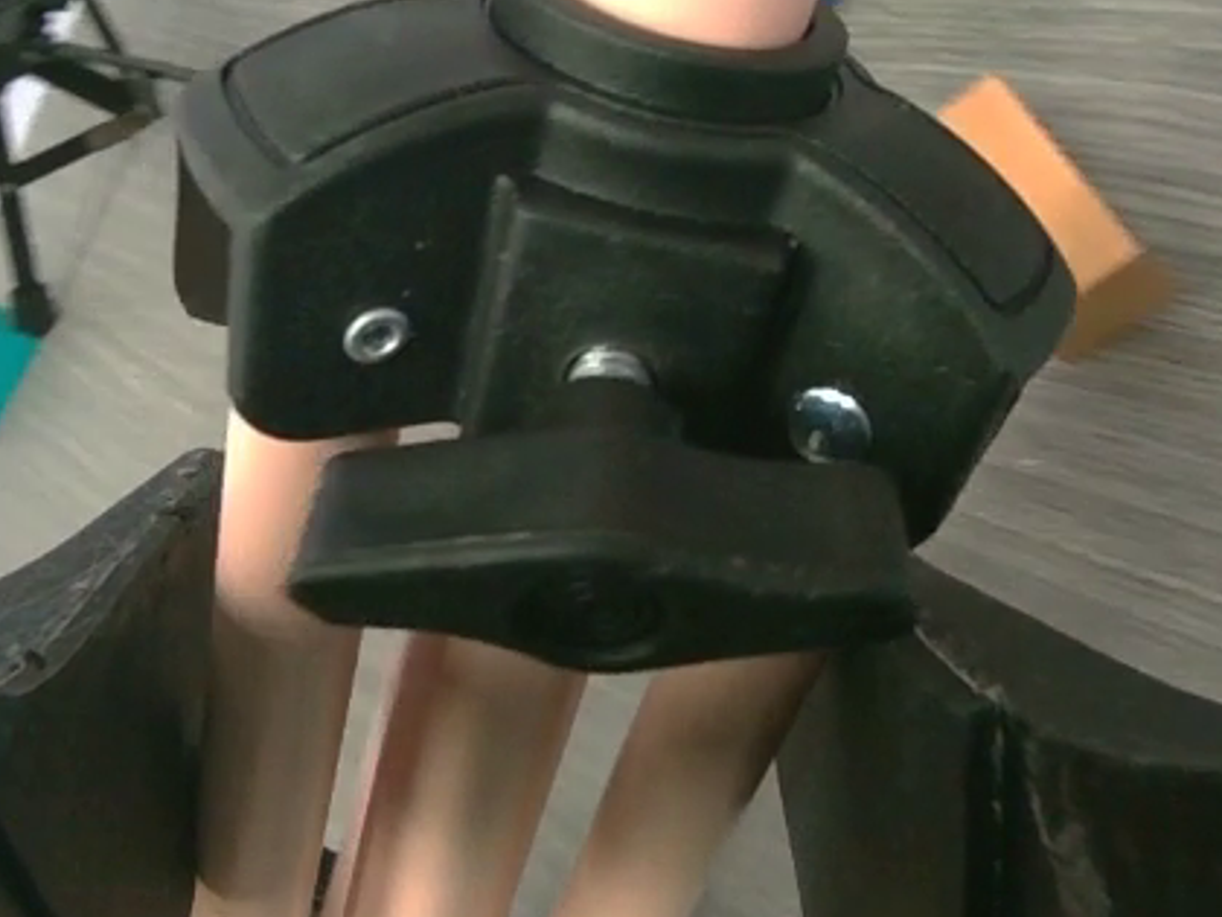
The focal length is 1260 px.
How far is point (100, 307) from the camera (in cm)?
48.9
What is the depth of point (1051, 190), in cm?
23.0
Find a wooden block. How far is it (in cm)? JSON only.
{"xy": [1118, 280], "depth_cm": 22.4}
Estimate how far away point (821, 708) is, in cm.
11.9
